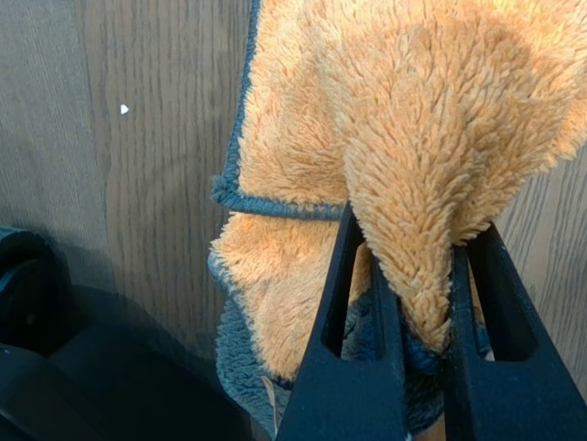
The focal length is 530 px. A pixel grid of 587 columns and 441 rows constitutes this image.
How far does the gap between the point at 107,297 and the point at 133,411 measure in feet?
0.505

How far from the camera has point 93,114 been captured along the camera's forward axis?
1.532ft

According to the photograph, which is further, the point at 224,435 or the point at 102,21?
the point at 224,435

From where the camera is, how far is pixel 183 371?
517 millimetres

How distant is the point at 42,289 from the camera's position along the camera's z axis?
50.5 centimetres

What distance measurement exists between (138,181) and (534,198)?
348 millimetres

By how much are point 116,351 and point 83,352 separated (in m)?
0.031

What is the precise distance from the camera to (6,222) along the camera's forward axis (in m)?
0.530

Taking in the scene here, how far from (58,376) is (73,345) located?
0.342 ft

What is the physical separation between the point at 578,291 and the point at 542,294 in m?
0.034

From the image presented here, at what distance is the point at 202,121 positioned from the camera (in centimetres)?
45.2

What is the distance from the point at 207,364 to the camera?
1.846 ft

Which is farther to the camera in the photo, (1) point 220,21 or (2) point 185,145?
(2) point 185,145

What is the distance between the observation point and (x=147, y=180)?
48.4 centimetres

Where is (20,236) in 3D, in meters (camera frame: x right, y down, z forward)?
(-0.230, 0.013, 0.482)

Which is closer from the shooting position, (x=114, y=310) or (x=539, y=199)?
(x=539, y=199)

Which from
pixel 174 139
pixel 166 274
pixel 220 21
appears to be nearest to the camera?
pixel 220 21

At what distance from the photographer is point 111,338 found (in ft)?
1.614

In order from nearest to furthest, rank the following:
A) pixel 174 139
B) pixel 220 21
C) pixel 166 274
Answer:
1. pixel 220 21
2. pixel 174 139
3. pixel 166 274

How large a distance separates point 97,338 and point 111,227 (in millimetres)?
100

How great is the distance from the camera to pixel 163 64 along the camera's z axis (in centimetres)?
43.8

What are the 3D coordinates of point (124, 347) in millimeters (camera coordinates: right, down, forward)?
(-148, 112, 488)

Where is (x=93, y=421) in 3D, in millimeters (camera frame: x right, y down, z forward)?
(-130, 132, 365)
